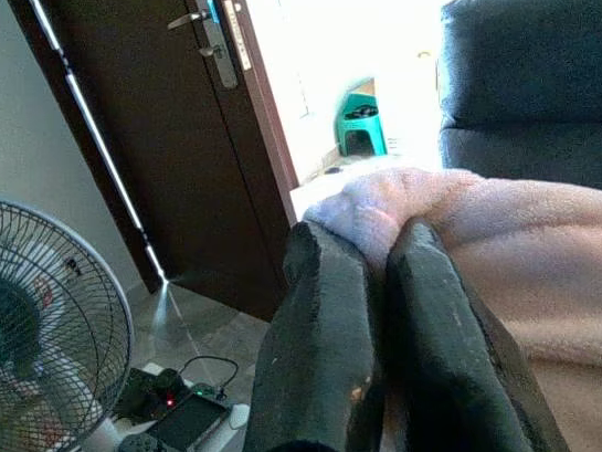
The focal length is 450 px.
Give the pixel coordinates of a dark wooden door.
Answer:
[165, 118]

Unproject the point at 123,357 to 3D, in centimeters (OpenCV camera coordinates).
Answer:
(-20.0, 14.8, 50.9)

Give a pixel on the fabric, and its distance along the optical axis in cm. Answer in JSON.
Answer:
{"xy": [529, 252], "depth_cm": 9.2}

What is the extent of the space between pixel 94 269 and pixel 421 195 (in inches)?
17.72

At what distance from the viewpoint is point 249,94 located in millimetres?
1034

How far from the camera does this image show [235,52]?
0.999m

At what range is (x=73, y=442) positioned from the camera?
0.511m

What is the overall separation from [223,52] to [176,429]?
2.573 ft

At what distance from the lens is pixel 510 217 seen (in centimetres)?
9.6

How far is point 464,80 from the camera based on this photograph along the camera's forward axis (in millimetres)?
675

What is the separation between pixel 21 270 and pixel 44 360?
10.5cm

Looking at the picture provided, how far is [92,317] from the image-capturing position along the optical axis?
0.491 m

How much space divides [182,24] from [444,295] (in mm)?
1154

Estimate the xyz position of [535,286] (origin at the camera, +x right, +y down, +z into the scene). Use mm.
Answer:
(48, 12, 90)

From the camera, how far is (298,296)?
0.066m

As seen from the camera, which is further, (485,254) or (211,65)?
(211,65)

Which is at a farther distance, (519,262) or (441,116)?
(441,116)

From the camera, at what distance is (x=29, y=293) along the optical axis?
1.551 feet

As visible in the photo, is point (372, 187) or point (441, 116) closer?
point (372, 187)
